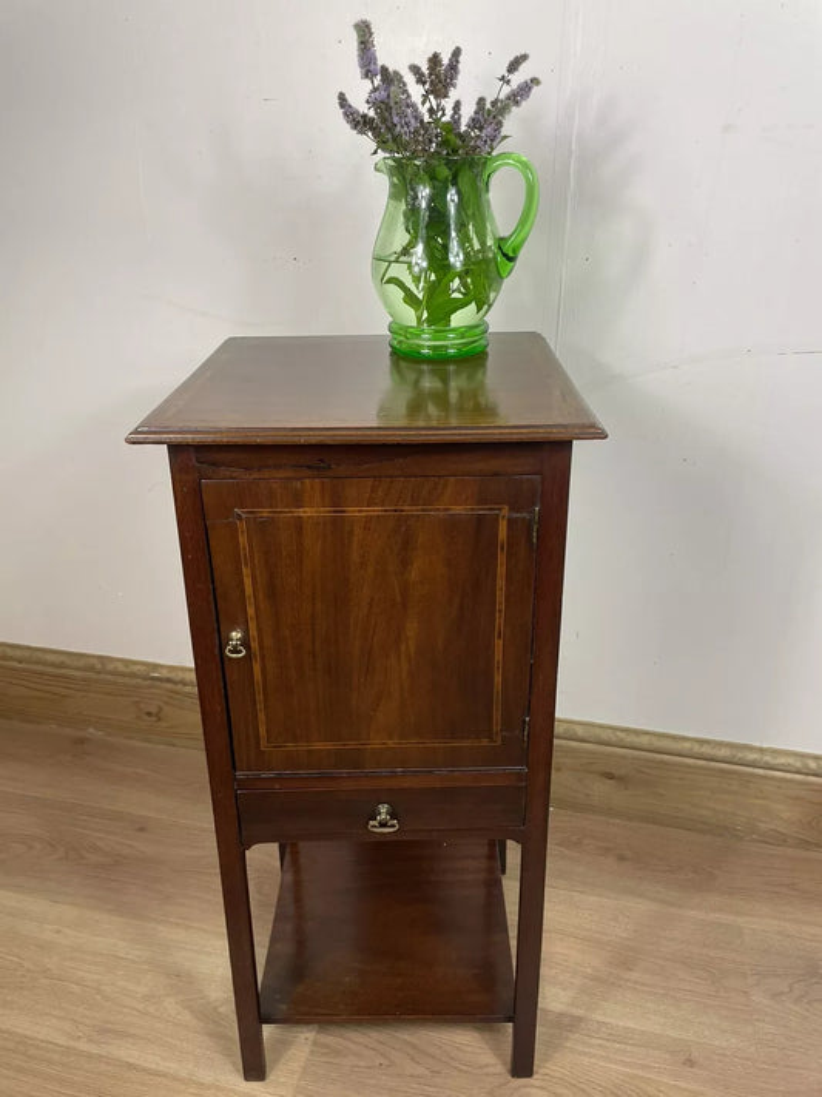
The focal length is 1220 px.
**How far does the camera sit from the cabinet door panel?**
1.17 metres.

**Between the cabinet door panel near (x=377, y=619) and the wooden cabinet near (x=377, y=661), how far is it?**
0.04 metres.

**What's the distance to the dried flower bunch from the camera position?**
1.20 metres.

**From where this photo was taken, how far away is the green glass pitcher?**
1.22 metres.

**Work out how far the wooden cabinet near (x=377, y=661) is from the camera's viewpoint.**
1.18 metres.

**From this vantage point, how far off is the drawer front?**
1.25 metres.

